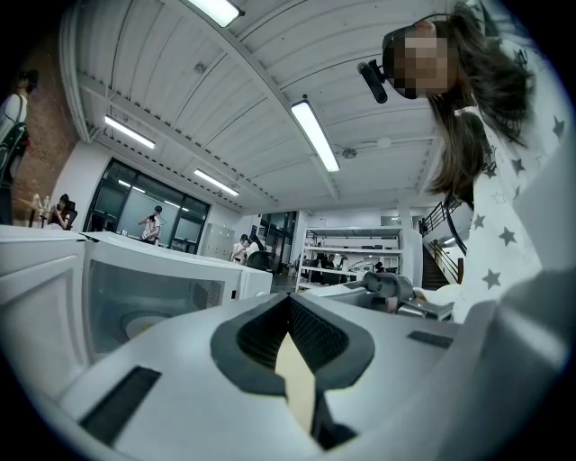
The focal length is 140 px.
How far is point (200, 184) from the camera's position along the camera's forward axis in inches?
138.54

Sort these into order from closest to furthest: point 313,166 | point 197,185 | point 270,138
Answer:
point 270,138 < point 313,166 < point 197,185

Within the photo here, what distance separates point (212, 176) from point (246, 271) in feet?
11.603

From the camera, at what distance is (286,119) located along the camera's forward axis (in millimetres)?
1405

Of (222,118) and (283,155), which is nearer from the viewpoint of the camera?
(222,118)

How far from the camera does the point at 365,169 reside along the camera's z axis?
2245mm

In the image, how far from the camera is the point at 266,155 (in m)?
2.322

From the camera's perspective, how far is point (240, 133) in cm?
187.4

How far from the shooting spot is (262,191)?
3.653m

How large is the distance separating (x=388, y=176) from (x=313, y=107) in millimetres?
1926

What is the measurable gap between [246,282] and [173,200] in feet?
14.912

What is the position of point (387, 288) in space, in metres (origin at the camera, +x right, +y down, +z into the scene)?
(0.129, 0.078, 0.147)

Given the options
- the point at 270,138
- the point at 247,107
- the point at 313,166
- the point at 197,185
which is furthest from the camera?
the point at 197,185

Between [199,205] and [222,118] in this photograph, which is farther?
[199,205]

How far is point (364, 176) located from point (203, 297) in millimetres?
3015

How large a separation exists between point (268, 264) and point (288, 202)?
2.932 m

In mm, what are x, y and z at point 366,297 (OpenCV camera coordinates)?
(89, 79, 133)

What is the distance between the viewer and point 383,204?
2.732 metres

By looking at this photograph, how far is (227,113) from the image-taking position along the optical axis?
1506 mm

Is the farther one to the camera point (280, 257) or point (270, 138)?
point (280, 257)

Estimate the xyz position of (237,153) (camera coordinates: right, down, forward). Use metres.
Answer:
(-0.994, -1.456, 2.333)

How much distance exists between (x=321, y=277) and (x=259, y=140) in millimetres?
3273

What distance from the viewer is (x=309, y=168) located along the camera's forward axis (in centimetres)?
252.9
